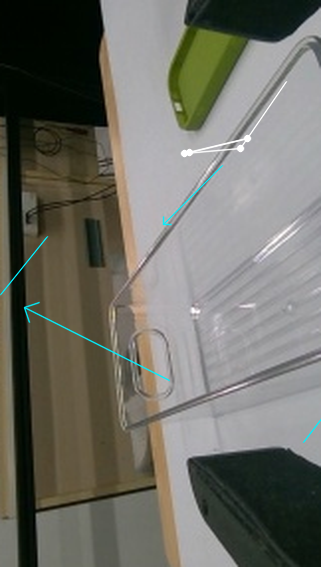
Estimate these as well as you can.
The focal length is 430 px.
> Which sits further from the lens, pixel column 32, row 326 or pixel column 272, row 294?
pixel column 32, row 326
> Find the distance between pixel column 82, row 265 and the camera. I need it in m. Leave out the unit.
1.664
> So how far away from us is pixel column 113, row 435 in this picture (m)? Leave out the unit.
1.452
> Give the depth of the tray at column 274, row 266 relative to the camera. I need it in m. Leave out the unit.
0.269
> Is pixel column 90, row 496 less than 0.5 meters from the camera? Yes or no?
No.
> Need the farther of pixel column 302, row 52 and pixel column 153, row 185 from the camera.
pixel column 153, row 185
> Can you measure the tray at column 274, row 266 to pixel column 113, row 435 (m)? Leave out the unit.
1.315
